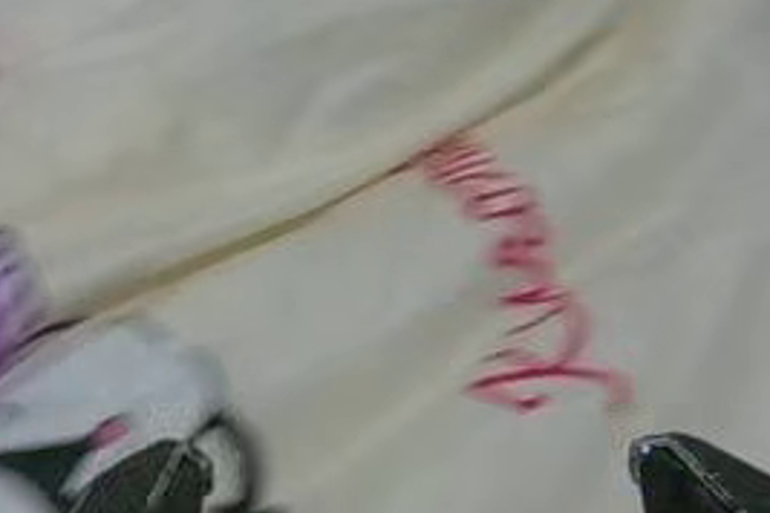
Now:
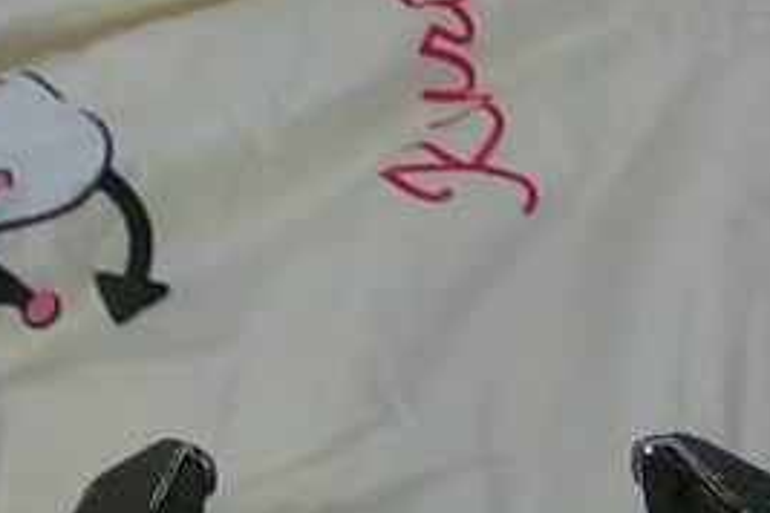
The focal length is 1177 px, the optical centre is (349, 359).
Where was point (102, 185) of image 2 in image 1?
[219, 420]
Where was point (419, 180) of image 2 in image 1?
[510, 388]
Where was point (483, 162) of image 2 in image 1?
[569, 364]
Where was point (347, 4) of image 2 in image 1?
[422, 218]
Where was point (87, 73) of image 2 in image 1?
[186, 308]
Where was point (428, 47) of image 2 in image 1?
[503, 253]
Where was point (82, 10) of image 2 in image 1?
[174, 249]
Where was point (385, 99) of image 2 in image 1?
[468, 309]
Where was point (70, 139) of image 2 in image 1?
[178, 378]
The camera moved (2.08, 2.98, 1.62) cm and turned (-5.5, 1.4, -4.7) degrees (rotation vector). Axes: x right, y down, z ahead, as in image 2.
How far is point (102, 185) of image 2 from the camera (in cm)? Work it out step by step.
In image 1: (219, 420)
Lens distortion: small
With the camera's turn undone = (219, 420) rotated by (5.5, -1.4, 4.7) degrees = (190, 295)
Shift in y = 295 - 185 = 110 px
Pixels from centre = 295 - 359 = -64 px
Depth = (focal length * move down - pixels from centre * move ahead) / shift = (1177 * 2.98 - (-64) * 1.62) / 110 = (3507.46 - (-103.68)) / 110 = 3611.14 / 110 = 32.8 cm
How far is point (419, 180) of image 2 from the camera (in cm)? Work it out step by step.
In image 1: (510, 388)
Lens distortion: small
With the camera's turn undone = (510, 388) rotated by (5.5, -1.4, 4.7) degrees = (483, 287)
Shift in y = 287 - 180 = 107 px
Pixels from centre = 287 - 359 = -72 px
Depth = (focal length * move down - pixels from centre * move ahead) / shift = (1177 * 2.98 - (-72) * 1.62) / 107 = (3507.46 - (-116.64)) / 107 = 3624.1 / 107 = 33.9 cm
